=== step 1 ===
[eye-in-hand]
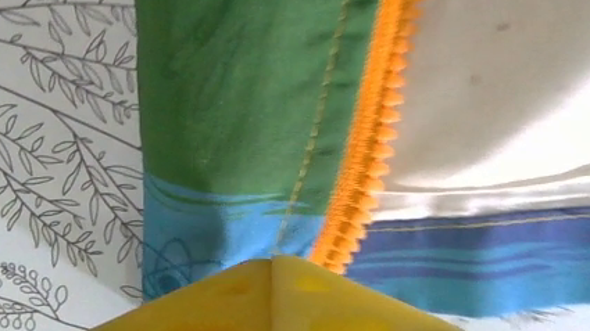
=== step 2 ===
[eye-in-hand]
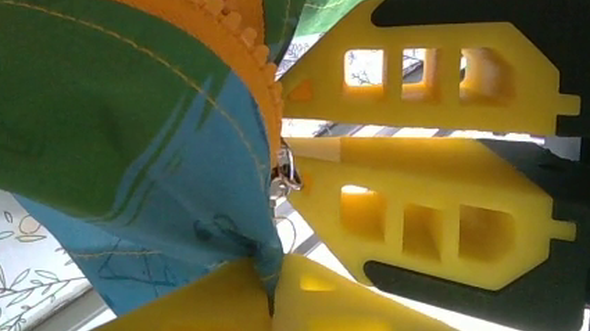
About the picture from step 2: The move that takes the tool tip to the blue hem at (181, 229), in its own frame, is 1.5 centimeters to the left, 1.6 centimeters up and 0.4 centimeters back.
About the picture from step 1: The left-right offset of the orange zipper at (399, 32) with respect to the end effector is 2.4 centimeters to the right.
